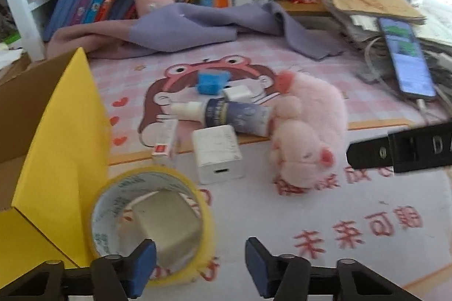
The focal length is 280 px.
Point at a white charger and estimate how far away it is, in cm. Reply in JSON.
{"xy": [218, 153], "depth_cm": 25.2}
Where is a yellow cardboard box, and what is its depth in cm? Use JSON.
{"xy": [17, 189], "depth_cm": 11.7}
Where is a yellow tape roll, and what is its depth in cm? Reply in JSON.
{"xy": [153, 224], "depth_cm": 20.6}
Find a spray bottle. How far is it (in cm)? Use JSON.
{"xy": [231, 116], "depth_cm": 28.6}
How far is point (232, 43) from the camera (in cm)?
48.2
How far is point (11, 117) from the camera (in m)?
0.289
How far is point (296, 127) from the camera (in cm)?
21.8
